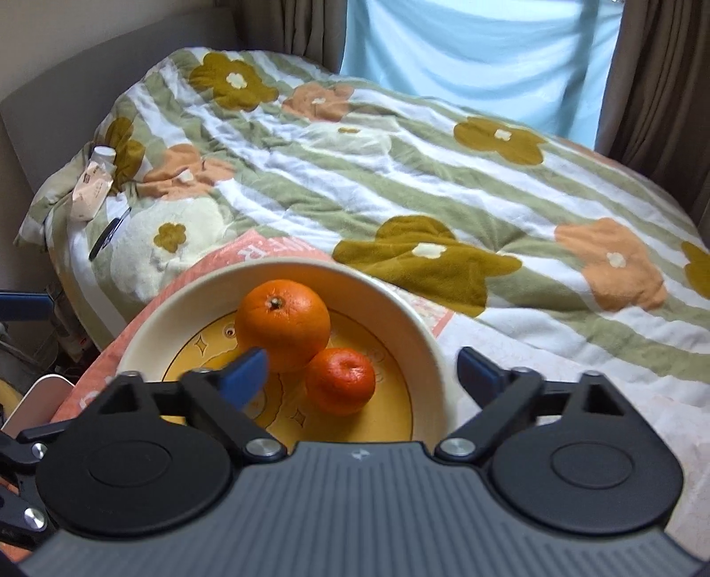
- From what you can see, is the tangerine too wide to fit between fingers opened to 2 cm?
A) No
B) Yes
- B
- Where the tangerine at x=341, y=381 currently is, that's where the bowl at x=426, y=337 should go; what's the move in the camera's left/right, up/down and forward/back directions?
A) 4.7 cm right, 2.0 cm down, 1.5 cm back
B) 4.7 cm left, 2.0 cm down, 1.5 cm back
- B
